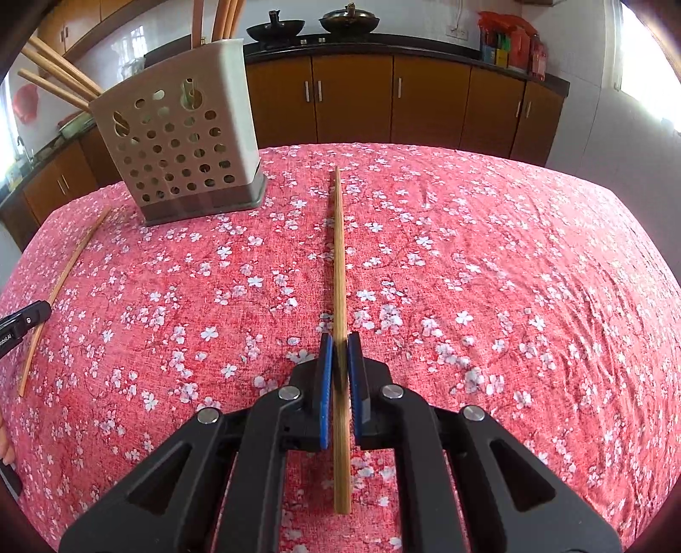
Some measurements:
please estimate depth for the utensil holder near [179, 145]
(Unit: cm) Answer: 15.8
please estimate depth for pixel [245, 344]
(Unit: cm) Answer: 13.3
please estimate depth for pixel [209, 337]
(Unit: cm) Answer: 13.6
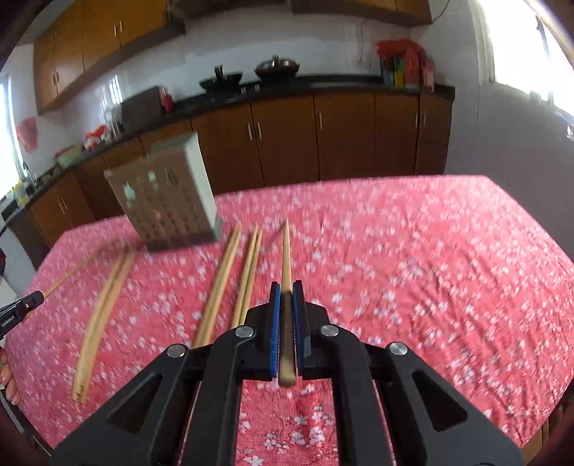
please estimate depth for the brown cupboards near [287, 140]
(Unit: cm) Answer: 132.0
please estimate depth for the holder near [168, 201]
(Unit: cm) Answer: 25.7
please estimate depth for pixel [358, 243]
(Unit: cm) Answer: 27.6
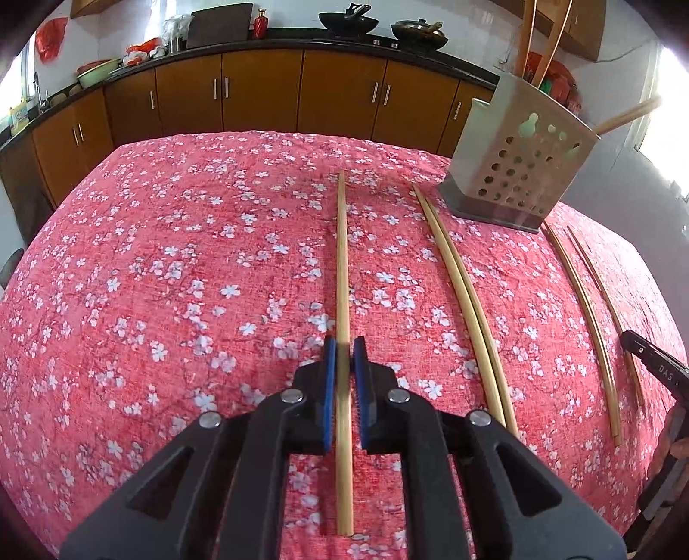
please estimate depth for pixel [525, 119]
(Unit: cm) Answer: 14.4
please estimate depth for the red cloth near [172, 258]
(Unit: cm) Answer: 15.2
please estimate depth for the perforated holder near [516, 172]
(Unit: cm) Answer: 18.8
